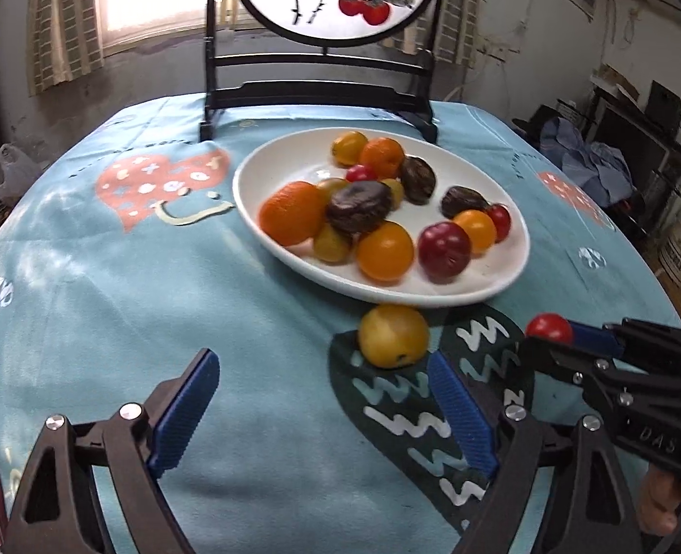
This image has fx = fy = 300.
**Question:** Locate a light blue printed tablecloth and estimate the distance from the camera (cm). Don't guess: give 'can't see it' if it isn't shown.
**Answer:** 79,301, 15.1 centimetres

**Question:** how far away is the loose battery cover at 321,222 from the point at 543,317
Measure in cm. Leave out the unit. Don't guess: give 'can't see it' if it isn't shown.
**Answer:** can't see it

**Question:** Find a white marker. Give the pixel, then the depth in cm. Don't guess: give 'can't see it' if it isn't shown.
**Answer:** can't see it

